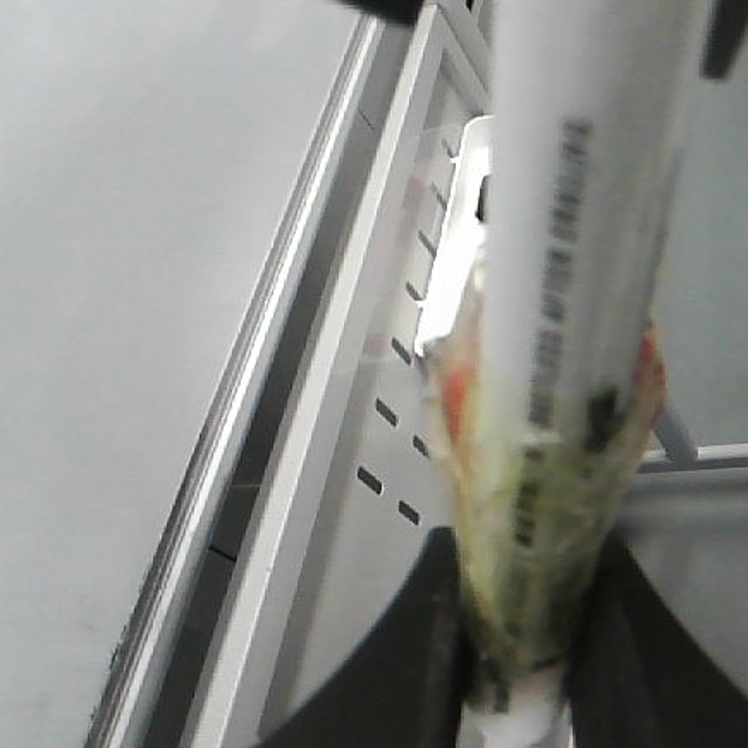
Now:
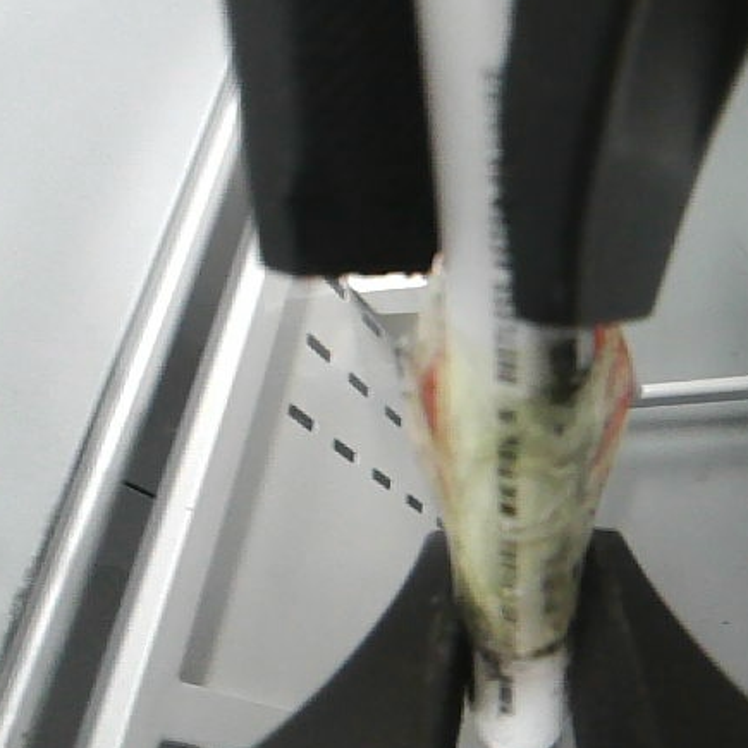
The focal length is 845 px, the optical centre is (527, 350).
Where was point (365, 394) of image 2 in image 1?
[429, 458]
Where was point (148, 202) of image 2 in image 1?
[239, 281]
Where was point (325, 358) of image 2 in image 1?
[392, 422]
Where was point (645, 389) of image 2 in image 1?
[700, 451]
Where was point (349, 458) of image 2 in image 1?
[414, 520]
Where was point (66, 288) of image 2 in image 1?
[166, 361]
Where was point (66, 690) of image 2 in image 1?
[154, 743]
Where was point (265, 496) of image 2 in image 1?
[337, 557]
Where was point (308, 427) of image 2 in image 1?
[376, 490]
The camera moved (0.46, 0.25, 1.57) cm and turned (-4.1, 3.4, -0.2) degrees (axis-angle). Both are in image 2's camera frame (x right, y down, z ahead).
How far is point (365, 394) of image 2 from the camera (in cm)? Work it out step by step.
Same point in image 1: (429, 458)
Lens distortion: small
Without the rotation = (429, 458) rotated by (4.1, -3.4, 0.2) degrees = (378, 397)
Shift in x = 378 - 365 = 13 px
Pixels from centre = 378 - 527 = -149 px
Depth = (focal length · move right - pixels from centre · move ahead) / shift = (845 · 0.46 - (-149) · 1.57) / 13 = (388.7 - (-233.93)) / 13 = 622.63 / 13 = 47.9 cm
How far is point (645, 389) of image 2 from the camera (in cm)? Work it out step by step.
Same point in image 1: (700, 451)
Lens distortion: small
Without the rotation = (700, 451) rotated by (4.1, -3.4, 0.2) degrees = (647, 390)
Shift in x = 647 - 645 = 2 px, too small to triangulate
Depth by eye ≈ 107.6 cm
